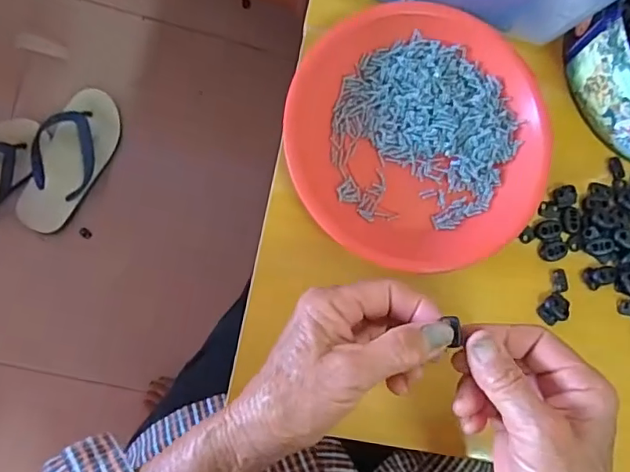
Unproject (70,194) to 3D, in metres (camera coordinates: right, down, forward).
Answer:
(-0.378, -0.062, 0.860)

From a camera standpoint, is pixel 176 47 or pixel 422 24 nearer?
pixel 422 24

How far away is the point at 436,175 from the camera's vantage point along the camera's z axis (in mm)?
406

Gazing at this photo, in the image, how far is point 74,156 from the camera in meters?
0.856

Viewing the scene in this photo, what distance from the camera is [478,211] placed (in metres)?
0.403

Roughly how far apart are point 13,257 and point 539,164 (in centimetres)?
78.0

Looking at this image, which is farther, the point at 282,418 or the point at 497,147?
the point at 497,147

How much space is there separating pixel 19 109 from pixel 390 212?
72.1cm

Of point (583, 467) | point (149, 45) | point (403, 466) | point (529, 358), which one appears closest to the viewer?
point (583, 467)

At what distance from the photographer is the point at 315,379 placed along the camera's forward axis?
0.273m

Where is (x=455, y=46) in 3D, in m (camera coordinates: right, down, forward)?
(0.107, -0.143, 0.410)

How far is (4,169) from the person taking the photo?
0.817m

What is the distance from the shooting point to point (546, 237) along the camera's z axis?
0.409 metres

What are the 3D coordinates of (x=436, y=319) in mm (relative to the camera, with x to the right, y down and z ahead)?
(70, 48, 296)

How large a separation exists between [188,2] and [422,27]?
627 millimetres

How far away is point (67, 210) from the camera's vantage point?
859 millimetres

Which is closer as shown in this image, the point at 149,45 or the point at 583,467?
the point at 583,467

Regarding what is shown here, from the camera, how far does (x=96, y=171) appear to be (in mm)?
852

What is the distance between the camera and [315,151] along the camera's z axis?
0.393 meters

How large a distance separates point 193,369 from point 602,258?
1.234ft

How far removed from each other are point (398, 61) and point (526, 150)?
0.387ft

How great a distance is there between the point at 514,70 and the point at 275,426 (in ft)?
1.021

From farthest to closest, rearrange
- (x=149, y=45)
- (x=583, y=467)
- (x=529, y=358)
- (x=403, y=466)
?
(x=149, y=45) → (x=403, y=466) → (x=529, y=358) → (x=583, y=467)
